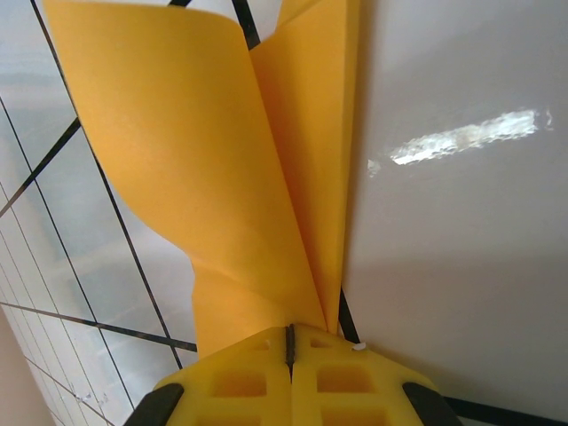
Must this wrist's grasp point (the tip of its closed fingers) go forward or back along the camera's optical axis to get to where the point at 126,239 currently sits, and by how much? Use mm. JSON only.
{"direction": "forward", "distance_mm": 55}

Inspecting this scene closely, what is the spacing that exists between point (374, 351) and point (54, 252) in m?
0.236

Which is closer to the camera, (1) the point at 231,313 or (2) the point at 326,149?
(2) the point at 326,149

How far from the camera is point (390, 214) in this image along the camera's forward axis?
2.54 inches

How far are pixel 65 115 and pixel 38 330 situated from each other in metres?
0.353

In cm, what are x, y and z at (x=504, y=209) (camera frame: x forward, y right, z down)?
(5.2, 3.3, -0.1)

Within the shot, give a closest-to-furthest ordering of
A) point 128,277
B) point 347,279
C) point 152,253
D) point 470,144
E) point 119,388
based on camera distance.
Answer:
point 470,144, point 347,279, point 152,253, point 128,277, point 119,388

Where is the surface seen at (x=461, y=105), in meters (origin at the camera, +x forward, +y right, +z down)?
(0.051, 0.026, -0.016)

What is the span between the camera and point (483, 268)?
0.057 metres

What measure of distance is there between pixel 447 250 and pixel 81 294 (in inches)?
9.20

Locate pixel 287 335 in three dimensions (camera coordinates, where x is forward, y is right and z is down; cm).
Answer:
(8.2, 0.1, 2.8)

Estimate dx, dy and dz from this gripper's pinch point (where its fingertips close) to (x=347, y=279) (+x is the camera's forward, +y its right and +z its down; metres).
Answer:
(-0.017, 0.012, -0.021)

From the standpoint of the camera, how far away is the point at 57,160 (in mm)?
173

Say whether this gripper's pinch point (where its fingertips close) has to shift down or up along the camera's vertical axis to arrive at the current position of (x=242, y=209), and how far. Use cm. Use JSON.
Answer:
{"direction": "up", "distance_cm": 3.6}

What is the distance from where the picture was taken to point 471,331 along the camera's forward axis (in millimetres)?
61

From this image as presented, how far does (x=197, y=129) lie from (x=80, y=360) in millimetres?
314

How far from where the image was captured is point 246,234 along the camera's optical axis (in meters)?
0.070

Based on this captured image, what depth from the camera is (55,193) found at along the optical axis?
191mm

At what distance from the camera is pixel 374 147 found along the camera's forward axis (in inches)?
2.45

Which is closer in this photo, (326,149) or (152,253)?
(326,149)

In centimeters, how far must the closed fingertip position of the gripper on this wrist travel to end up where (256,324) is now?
1.1

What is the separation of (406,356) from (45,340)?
0.436 meters

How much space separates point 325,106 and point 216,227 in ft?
0.102

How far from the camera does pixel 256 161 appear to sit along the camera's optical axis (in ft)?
0.217

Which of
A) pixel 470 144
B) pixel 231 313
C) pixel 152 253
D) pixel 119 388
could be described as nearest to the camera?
pixel 470 144

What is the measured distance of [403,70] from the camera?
0.055 metres
